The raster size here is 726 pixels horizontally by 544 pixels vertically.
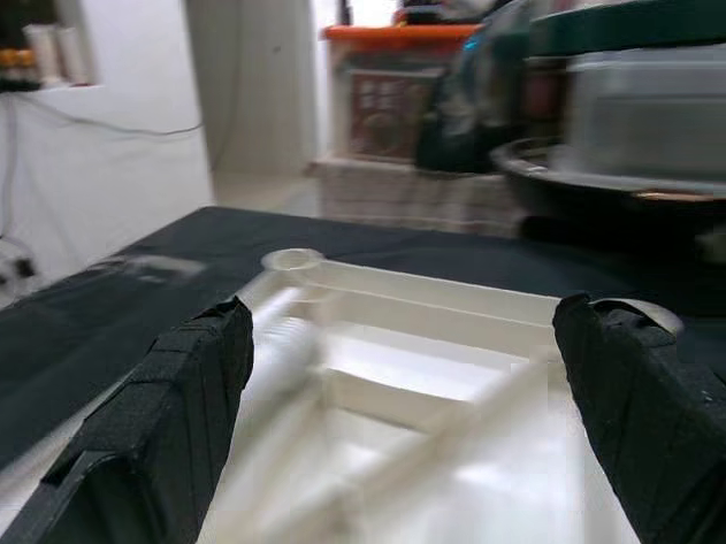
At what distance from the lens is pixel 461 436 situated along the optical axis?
0.950 ft

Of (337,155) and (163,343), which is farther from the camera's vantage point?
(337,155)

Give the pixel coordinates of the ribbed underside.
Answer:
(433,398)

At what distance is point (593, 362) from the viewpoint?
87 mm

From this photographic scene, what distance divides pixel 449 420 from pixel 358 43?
82.6 centimetres

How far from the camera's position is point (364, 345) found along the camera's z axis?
0.389 metres

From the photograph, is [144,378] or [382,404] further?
[382,404]

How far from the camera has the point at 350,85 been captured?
93.8cm

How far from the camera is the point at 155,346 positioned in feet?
0.254

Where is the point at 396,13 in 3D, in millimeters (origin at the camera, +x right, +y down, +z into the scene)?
(66, -515, 917)

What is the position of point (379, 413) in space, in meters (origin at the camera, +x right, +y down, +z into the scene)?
(0.011, 0.096, 0.313)

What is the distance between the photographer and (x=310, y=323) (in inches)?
14.85

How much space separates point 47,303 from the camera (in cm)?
47.7

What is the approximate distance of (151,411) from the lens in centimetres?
6.3

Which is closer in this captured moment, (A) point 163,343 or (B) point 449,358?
(A) point 163,343

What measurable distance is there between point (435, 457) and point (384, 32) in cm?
82.8

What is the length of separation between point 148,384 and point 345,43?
38.35 inches

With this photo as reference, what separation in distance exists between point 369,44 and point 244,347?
3.035 feet
